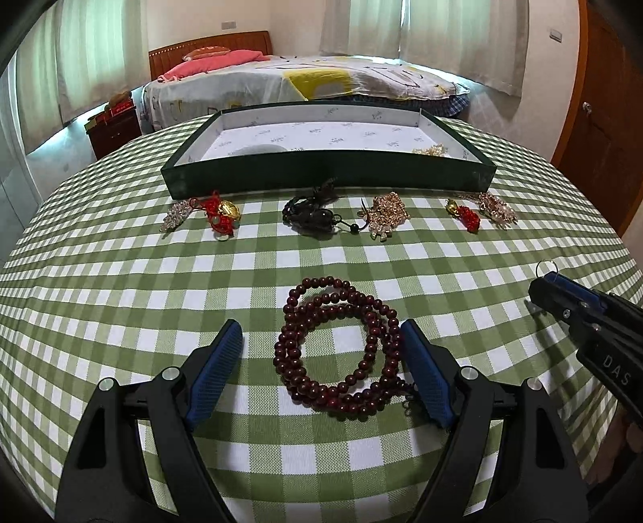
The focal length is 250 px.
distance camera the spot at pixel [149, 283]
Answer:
5.5 inches
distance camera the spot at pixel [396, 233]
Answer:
6.9 inches
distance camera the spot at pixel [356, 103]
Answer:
13.0 inches
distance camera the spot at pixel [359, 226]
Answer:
7.0 inches
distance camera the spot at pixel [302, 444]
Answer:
3.3 inches
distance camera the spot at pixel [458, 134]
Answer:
10.1 inches
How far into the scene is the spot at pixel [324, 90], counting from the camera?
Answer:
21.3 inches
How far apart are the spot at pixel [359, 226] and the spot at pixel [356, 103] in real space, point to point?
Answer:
10.6 inches
